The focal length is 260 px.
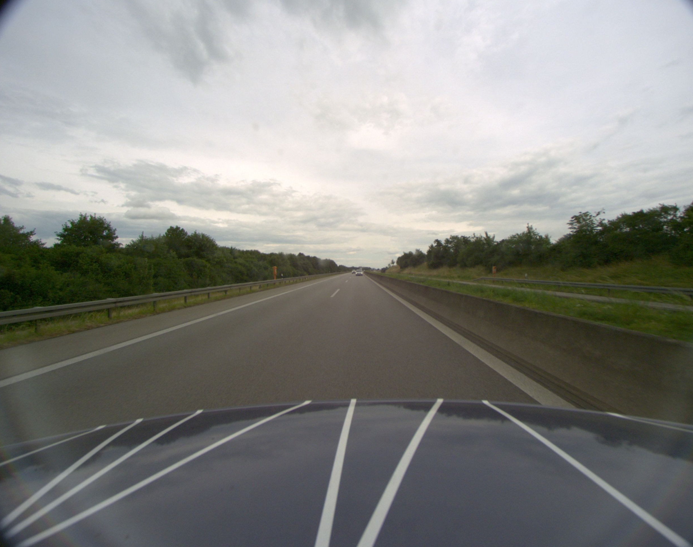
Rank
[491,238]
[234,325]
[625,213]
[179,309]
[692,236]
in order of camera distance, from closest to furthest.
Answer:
[234,325] → [179,309] → [692,236] → [625,213] → [491,238]

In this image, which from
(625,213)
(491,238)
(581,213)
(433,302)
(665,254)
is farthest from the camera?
(491,238)

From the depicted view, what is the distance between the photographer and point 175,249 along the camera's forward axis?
2069 inches

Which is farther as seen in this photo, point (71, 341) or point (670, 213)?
point (670, 213)

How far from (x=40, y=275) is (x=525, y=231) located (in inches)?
1993

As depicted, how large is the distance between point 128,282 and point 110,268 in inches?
84.5

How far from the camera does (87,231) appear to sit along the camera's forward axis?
3764 cm

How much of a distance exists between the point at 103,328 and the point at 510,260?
134 feet

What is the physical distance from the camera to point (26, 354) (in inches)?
229

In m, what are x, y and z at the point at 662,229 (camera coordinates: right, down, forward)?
(24.76, -3.40, 19.24)

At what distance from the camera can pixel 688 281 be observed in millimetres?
15293

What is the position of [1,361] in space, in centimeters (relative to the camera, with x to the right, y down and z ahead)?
(-698, 178, 542)

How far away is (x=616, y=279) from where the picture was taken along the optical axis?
19712 mm

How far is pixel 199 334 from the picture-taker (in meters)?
7.21

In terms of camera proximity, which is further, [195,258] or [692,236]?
[195,258]

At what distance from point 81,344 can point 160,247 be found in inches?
1754

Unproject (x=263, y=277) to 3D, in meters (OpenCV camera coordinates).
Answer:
(-20.88, 0.99, 65.08)

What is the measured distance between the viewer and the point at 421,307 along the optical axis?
990 centimetres

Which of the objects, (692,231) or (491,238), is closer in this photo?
(692,231)

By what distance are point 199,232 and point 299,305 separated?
53160 mm

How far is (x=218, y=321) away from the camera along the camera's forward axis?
8893 millimetres

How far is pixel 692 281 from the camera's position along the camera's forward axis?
1527cm

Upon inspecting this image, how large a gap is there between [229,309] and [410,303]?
8.29 meters
